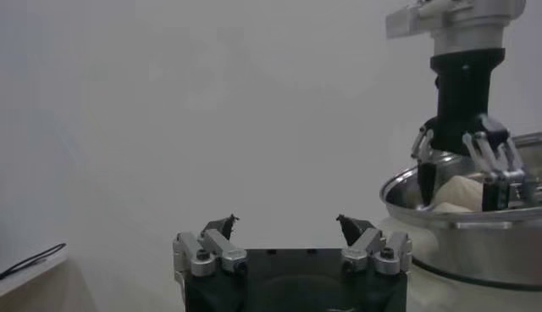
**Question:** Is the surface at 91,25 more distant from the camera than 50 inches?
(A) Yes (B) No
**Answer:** B

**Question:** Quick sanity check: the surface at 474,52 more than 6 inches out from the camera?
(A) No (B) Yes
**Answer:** B

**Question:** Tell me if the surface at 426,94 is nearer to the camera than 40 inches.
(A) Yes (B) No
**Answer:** A

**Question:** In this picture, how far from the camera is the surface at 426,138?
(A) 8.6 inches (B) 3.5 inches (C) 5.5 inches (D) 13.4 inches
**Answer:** D

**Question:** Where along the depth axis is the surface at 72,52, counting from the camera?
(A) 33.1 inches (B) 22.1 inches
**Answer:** B

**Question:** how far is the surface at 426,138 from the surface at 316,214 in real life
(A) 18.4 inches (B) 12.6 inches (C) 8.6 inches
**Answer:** B

